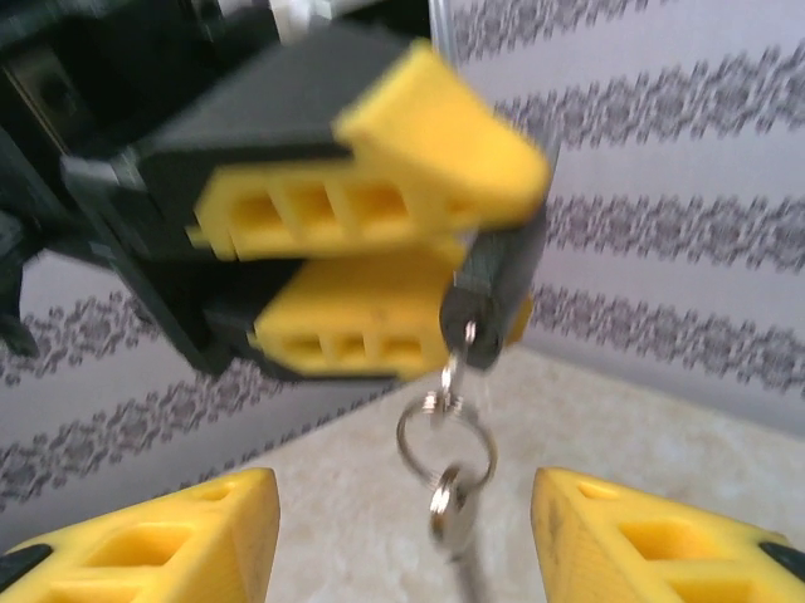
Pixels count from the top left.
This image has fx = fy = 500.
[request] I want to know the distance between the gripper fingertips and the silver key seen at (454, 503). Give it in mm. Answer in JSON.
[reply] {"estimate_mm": 10}
